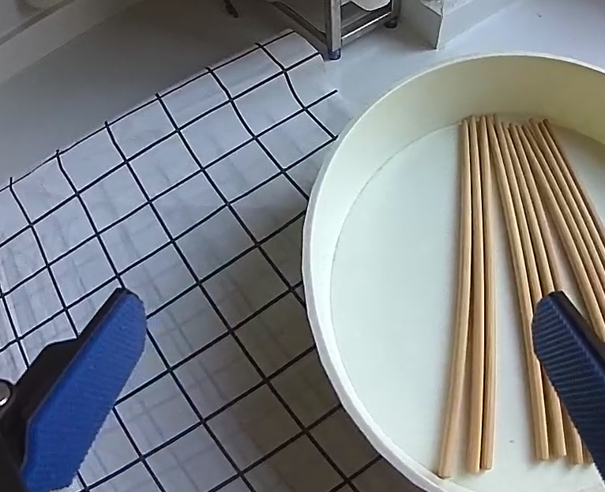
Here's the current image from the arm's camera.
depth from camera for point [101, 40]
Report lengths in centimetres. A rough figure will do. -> about 44cm
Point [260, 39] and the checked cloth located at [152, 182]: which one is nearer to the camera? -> the checked cloth located at [152, 182]
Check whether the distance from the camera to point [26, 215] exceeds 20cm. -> yes
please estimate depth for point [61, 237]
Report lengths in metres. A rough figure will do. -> about 0.34m
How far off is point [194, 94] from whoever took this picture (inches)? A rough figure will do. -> about 14in
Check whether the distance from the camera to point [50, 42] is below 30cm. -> no
